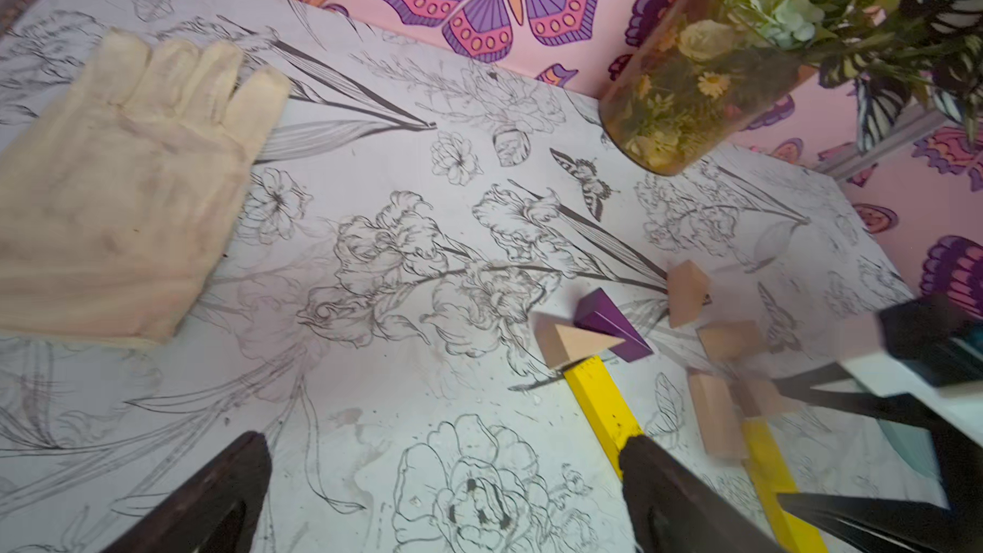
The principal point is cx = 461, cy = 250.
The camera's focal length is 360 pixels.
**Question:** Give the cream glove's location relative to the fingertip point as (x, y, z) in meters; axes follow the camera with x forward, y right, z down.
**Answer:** 0.125, -0.217, -0.058

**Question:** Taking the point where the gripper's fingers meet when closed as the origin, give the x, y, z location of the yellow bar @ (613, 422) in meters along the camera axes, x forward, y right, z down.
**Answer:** 0.173, 0.123, 0.070

